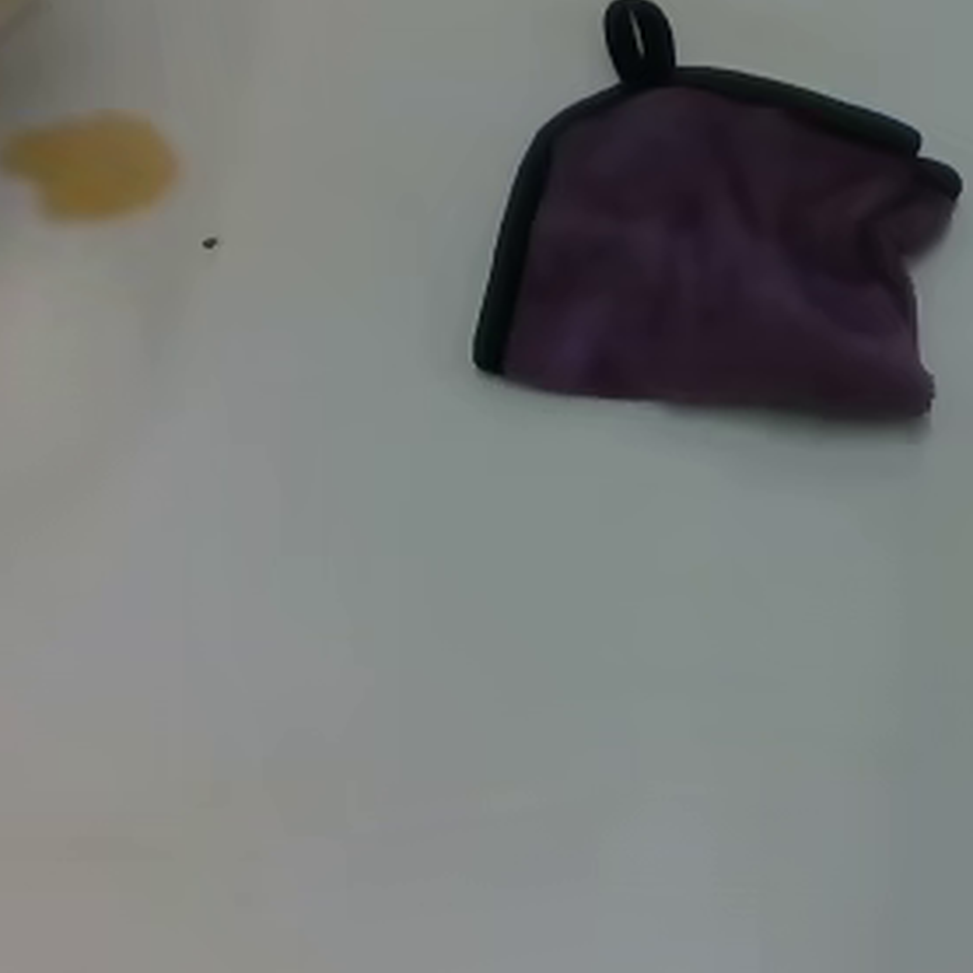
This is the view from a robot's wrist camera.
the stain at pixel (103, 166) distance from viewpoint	0.59 meters
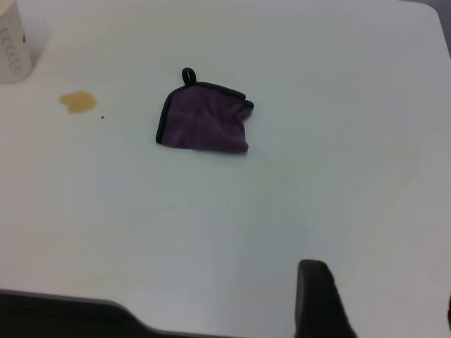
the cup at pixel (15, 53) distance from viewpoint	0.56 meters
